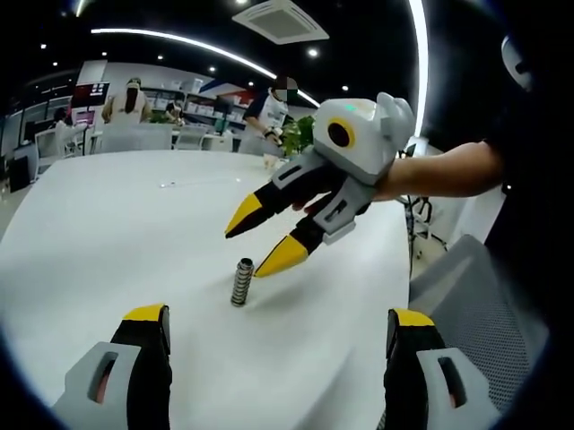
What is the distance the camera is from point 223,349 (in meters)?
0.134

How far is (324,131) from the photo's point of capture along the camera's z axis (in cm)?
15.1

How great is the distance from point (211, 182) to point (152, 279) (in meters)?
0.415

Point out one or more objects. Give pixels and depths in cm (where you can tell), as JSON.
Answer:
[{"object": "grey mesh chair", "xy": [475, 296]}, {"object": "pin", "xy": [240, 282], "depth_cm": 17.7}]

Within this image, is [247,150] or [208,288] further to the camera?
[247,150]

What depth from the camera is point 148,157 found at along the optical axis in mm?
656

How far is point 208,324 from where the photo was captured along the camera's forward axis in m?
0.152

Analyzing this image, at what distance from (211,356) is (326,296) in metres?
0.165

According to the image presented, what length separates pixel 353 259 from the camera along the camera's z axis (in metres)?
0.351

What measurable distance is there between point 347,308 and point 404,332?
0.548ft

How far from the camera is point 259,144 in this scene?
4.657 feet

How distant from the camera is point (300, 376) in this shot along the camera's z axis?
0.415 ft

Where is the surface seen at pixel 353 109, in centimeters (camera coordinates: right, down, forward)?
(5.4, -8.7, 12.0)

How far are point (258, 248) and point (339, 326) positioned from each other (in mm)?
170

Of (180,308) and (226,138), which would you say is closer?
(180,308)

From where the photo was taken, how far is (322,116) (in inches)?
5.53

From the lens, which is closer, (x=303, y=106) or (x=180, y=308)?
(x=180, y=308)

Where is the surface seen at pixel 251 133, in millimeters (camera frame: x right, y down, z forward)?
(-256, -722, 1393)
